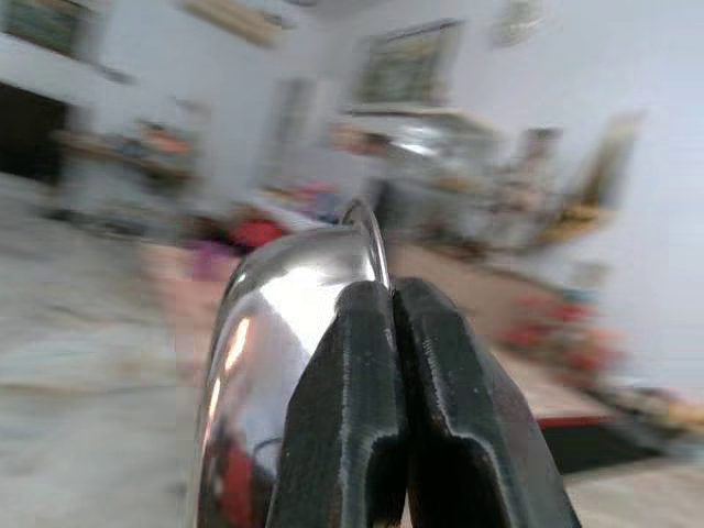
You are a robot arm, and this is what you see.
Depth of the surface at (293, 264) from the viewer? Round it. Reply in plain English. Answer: Depth: 5 inches.
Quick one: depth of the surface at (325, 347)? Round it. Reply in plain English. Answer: Estimated at 3 inches.
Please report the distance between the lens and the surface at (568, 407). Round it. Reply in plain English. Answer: Roughly 36 inches.
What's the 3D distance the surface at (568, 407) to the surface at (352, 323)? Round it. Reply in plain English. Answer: Estimated: 40 inches.
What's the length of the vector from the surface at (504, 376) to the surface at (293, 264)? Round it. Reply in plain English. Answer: That's roughly 3 inches.
